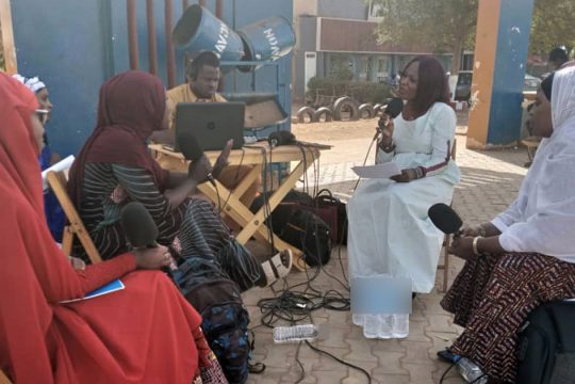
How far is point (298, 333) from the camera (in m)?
3.008
